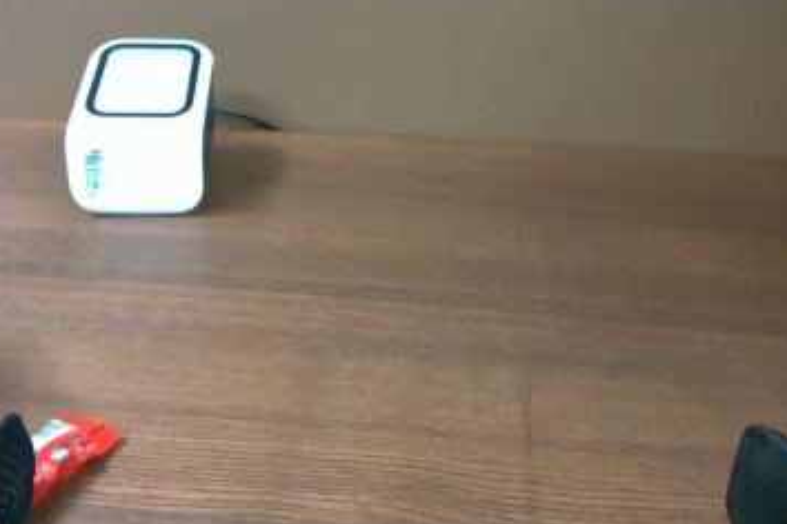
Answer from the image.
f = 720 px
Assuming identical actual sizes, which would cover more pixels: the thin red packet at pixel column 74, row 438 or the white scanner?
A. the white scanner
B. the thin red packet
B
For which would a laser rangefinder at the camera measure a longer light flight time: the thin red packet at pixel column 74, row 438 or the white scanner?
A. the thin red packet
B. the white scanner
B
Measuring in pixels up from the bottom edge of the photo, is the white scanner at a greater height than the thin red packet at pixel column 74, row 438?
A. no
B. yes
B
